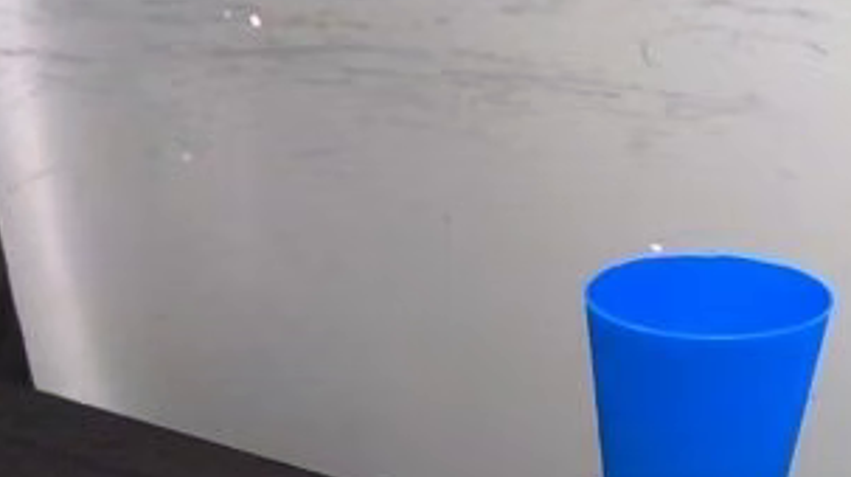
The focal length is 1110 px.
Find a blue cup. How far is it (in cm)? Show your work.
Pixel: (703, 343)
Endpoints: (599, 425), (799, 425)
Apparent span = 799 - 599 = 200 px
Physical span: about 5.0 cm
Distance = focal length * physical span / apparent span = 1110 * 5.0 / 200 = 27.8 cm
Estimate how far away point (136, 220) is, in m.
0.981
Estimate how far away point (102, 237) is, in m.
1.011
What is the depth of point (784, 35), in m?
0.636
